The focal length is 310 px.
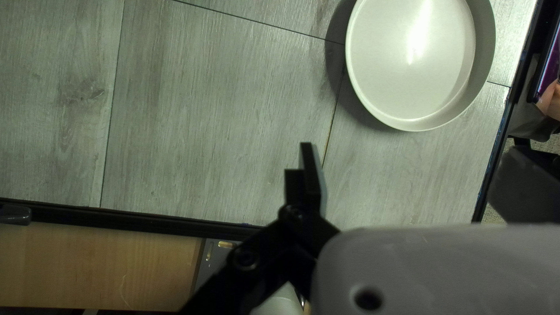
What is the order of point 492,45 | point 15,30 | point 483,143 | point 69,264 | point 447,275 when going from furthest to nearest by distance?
point 483,143, point 492,45, point 69,264, point 15,30, point 447,275

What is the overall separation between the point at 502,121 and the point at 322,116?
0.331 meters

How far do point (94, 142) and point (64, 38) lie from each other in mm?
133

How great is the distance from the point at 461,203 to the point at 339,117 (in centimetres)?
28.7

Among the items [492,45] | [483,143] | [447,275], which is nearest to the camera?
[447,275]

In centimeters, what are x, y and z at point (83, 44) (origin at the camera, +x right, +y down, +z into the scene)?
(-24.6, -14.3, 39.7)

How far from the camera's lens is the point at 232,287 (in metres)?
0.091

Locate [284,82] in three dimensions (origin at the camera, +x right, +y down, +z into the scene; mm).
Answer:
(9, -108, 458)

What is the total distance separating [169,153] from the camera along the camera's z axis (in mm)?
445

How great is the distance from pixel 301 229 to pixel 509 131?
1.992 ft

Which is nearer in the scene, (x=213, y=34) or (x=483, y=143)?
(x=213, y=34)

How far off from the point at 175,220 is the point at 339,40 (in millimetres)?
358

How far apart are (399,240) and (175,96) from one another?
0.406 m

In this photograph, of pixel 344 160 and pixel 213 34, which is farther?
pixel 344 160

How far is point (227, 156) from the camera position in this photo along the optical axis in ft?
1.519

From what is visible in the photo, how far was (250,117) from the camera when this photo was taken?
0.458m

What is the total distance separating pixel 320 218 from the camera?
0.105 m

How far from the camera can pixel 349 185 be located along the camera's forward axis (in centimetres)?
51.2

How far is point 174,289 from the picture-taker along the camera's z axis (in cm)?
48.6

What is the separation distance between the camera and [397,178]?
528 mm

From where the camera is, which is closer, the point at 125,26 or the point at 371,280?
the point at 371,280

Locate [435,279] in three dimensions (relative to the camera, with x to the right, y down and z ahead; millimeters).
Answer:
(34, 27, 68)

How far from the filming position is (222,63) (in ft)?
1.428
